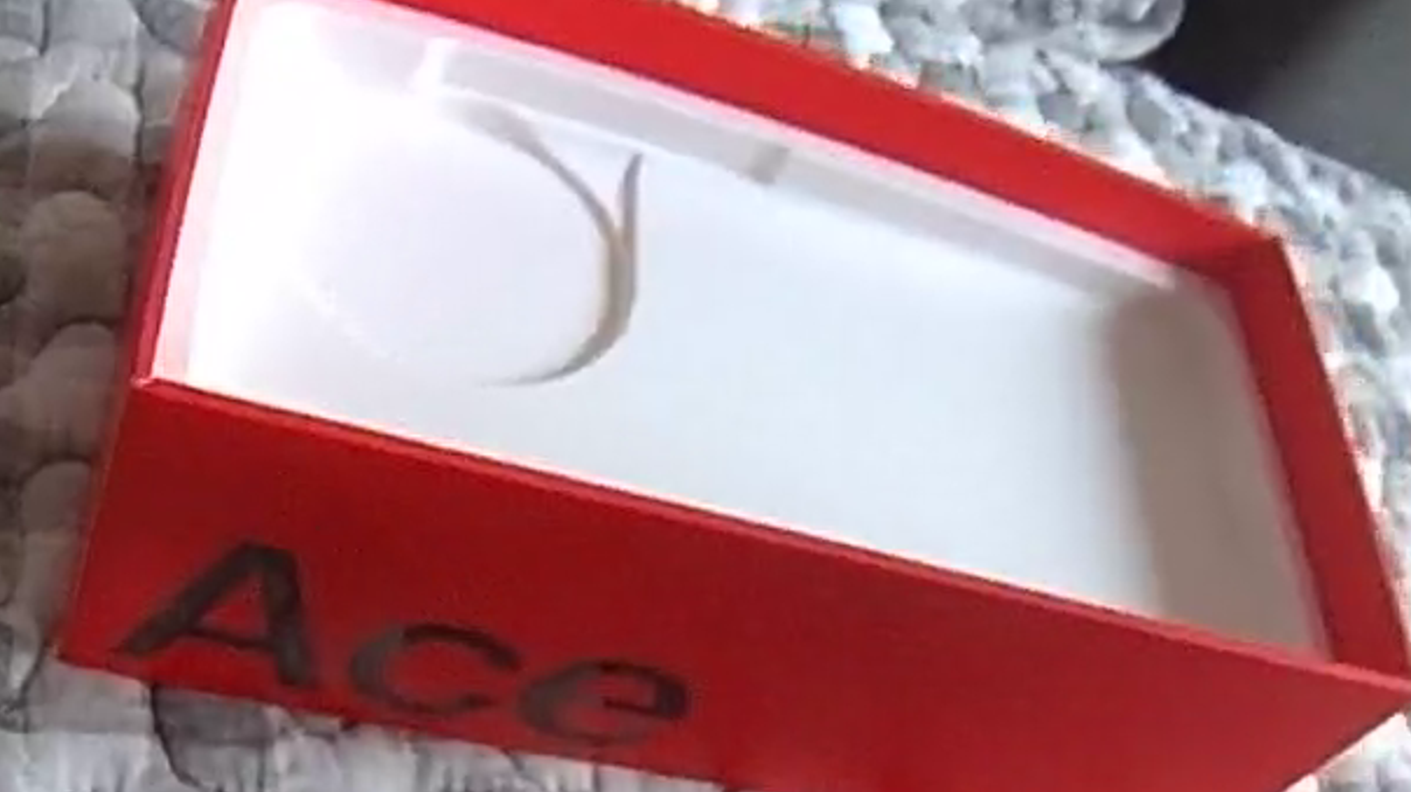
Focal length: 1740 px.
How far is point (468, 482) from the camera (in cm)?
18.2
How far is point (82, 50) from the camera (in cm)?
25.8
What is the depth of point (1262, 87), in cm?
48.9
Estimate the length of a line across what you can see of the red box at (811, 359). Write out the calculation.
Real size ≈ 10.9 cm
Edges: (713, 782), (877, 78)
Apparent size = √((877 − 713)² + (782 − 78)²) = 723 px
